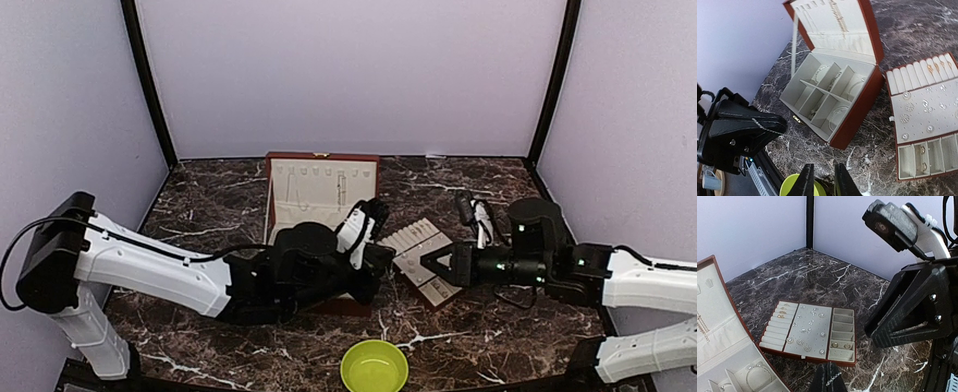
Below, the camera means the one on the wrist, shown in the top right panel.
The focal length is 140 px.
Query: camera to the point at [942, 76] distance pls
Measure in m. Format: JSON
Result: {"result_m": 0.19}
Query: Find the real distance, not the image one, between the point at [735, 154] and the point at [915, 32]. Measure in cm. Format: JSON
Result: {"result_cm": 44}
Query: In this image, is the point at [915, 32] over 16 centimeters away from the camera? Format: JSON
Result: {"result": true}
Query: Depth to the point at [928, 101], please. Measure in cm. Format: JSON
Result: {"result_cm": 19}
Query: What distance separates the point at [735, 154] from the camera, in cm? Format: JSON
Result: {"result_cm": 14}
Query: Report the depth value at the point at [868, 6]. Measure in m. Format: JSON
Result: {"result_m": 0.18}
